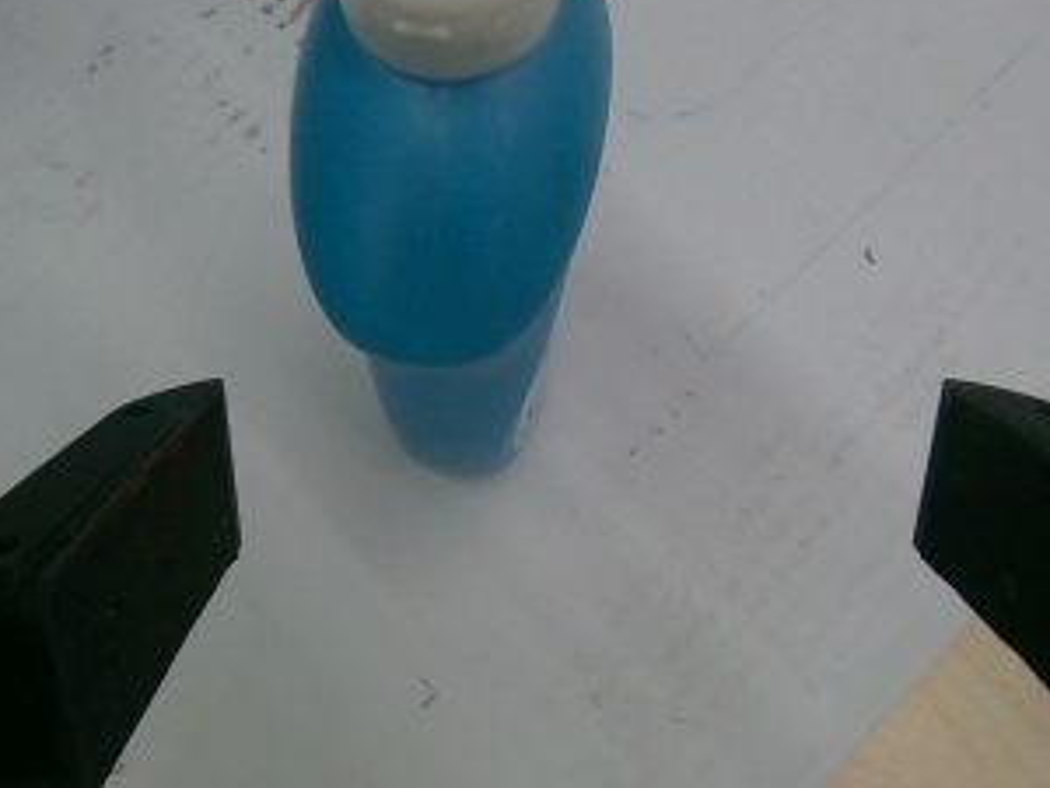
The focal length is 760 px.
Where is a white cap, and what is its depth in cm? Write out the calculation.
Pixel: (449, 8)
Endpoints: (344, 14), (554, 14)
Apparent size = 554 - 344 = 210 px
Physical size ≈ 2.9 cm
Depth = focal length × physical size / apparent size = 760 × 2.9 / 210 = 10.5 cm
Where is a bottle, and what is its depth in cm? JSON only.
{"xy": [456, 64], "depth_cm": 10.5}
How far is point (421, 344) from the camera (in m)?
0.129
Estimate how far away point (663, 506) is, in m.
0.263
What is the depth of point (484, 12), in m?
0.100
